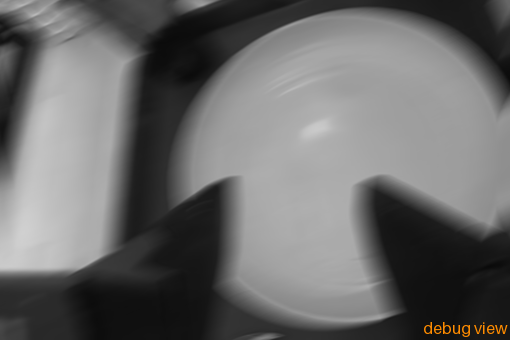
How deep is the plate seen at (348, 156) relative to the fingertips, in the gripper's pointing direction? 6.9 inches along the approach axis.
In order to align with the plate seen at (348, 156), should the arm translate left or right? Right, that's it.
